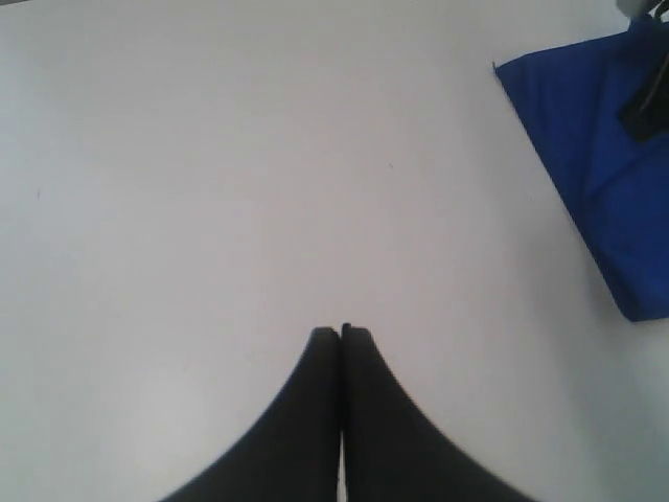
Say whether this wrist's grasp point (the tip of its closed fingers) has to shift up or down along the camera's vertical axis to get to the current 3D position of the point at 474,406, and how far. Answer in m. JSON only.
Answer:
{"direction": "down", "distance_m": 0.116}

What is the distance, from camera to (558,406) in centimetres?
42.6

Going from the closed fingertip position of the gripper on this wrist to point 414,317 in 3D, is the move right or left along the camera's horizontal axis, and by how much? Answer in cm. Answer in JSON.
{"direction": "right", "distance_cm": 7.2}

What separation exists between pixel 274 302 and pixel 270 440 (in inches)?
15.99

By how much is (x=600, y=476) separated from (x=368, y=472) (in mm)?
424

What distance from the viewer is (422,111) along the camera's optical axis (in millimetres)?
565

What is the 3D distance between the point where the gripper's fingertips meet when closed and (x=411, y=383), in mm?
340

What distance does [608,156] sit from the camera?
1.703 feet

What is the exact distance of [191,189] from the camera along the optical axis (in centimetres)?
53.3

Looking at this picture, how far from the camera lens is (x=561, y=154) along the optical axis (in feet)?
1.713

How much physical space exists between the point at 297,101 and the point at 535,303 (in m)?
0.325

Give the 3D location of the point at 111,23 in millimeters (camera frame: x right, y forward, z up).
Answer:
(-274, 644, 253)

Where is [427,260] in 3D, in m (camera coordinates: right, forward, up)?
(0.089, 0.487, -0.031)

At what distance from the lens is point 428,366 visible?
444 mm

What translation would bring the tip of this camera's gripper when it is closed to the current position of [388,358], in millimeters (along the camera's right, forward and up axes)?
(47, 328, -81)

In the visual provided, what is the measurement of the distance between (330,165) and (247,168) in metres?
0.088

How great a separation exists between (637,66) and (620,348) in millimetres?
313

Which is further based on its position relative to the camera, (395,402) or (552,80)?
(552,80)

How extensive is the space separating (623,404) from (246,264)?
0.345m

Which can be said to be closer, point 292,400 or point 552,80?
point 292,400

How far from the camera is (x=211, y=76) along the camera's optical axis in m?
0.599

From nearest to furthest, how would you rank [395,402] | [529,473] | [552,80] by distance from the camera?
[395,402]
[529,473]
[552,80]

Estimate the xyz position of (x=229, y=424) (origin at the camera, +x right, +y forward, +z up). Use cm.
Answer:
(-8.6, 43.1, -16.3)

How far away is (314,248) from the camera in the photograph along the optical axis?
0.497 m

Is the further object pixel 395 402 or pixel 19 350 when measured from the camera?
pixel 19 350

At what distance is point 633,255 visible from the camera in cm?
47.2

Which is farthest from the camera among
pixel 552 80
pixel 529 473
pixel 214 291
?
pixel 552 80
